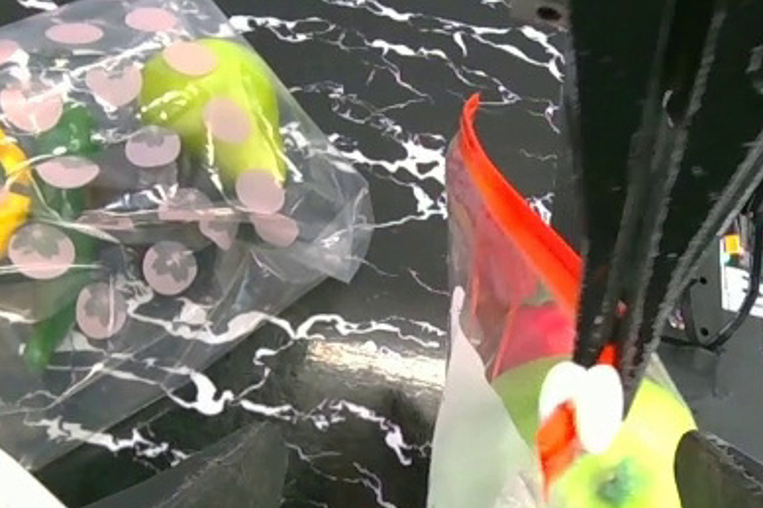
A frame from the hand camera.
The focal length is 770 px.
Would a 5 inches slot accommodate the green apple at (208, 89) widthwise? yes
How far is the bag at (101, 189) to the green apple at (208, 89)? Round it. Somewhere around 3 inches.
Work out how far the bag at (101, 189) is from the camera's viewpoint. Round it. The depth is 14 inches.
